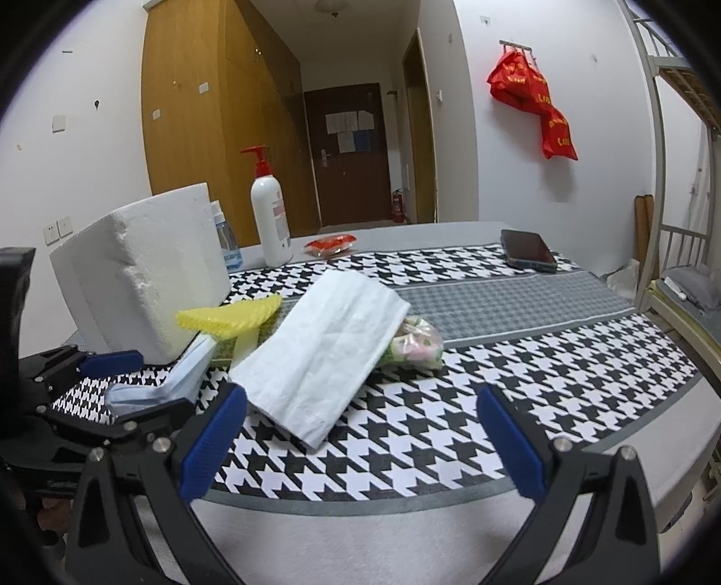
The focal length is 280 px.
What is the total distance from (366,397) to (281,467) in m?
0.075

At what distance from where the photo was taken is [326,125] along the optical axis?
3.169 meters

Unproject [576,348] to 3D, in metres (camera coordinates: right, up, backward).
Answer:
(0.187, -0.036, -0.184)

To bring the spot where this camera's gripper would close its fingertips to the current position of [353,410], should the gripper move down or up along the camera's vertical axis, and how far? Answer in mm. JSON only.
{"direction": "down", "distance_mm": 32}

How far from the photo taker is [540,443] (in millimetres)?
65

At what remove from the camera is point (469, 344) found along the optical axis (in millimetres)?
215

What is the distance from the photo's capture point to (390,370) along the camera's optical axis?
0.202m

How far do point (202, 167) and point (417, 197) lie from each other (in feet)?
6.911

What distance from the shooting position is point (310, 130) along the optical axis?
3.202 meters

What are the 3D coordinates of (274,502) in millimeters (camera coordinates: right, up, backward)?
(-47, -106, -116)

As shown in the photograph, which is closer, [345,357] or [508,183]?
[345,357]

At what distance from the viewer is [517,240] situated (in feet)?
1.302

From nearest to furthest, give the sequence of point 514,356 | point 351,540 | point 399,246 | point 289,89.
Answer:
point 351,540, point 514,356, point 399,246, point 289,89

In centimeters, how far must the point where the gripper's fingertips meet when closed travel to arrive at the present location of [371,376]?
7.2

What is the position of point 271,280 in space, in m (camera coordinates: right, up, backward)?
(-0.130, 0.038, -0.387)

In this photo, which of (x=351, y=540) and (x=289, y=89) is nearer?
(x=351, y=540)

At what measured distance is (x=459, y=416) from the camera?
15.6 cm

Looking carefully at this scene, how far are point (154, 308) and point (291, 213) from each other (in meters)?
2.456

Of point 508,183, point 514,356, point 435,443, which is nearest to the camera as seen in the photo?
point 435,443

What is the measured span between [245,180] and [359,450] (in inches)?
67.39

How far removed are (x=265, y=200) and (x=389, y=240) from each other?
0.730 ft

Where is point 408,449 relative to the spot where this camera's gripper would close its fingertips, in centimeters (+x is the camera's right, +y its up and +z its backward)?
(2.6, -4.5, -1.2)

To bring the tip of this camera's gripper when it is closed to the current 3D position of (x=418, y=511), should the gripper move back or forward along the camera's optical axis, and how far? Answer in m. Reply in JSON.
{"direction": "back", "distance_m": 0.022}

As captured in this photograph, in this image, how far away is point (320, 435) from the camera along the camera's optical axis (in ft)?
0.472

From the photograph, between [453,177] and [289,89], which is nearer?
[453,177]

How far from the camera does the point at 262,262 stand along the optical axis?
46.3 centimetres

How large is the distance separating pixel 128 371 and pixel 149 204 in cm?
15.4
